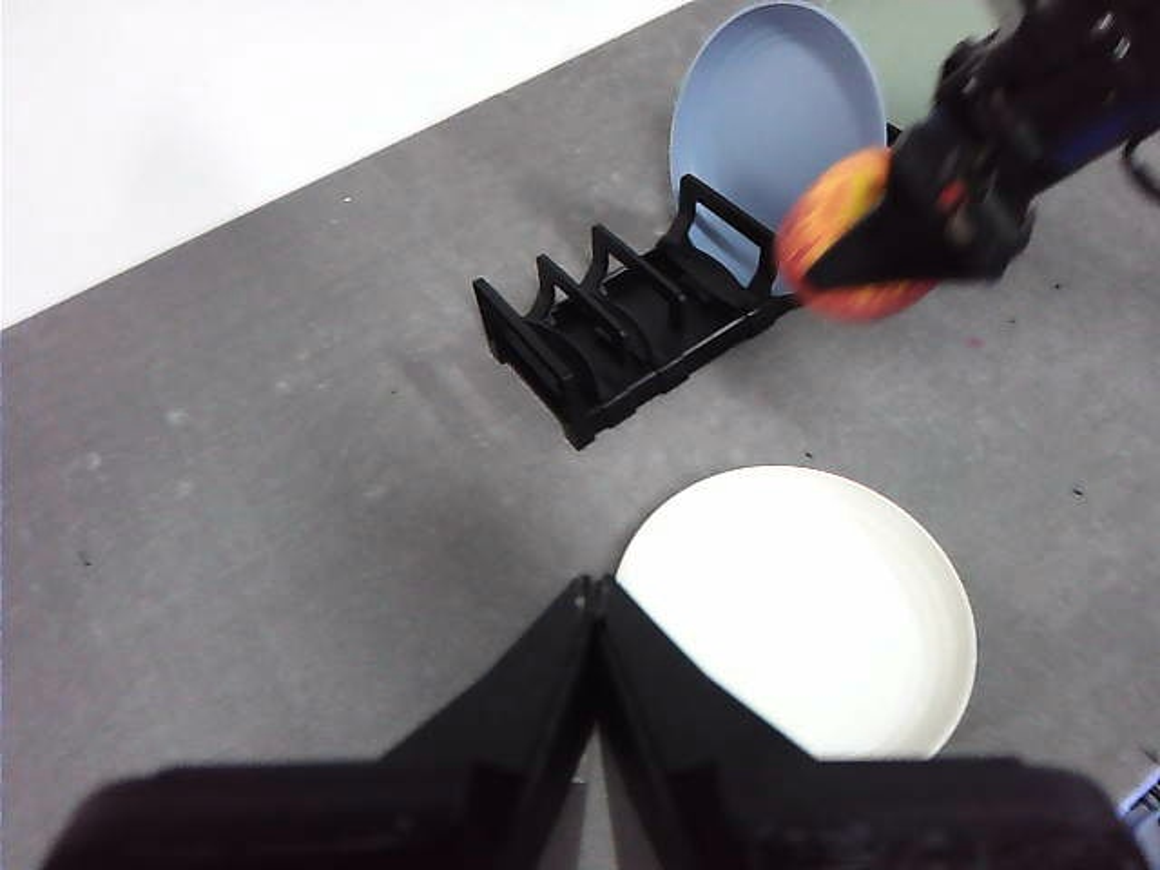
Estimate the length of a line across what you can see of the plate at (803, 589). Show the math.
Actual size ≈ 20.4 cm
Edge pixels: (676, 495), (962, 712)
Size in pixels = √((962 − 676)² + (712 − 495)²) = 359 px
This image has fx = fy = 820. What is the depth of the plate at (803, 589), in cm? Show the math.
Distance from the camera = focal length × actual size ÷ size in pixels = 820 × 20.4 ÷ 359 = 46.6 cm
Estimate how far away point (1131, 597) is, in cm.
48.1
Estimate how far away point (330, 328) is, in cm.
68.3
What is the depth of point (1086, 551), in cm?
50.0
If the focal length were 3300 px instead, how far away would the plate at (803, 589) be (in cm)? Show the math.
Distance from the camera = focal length × actual size ÷ size in pixels = 3300 × 20.4 ÷ 359 = 187.5 cm
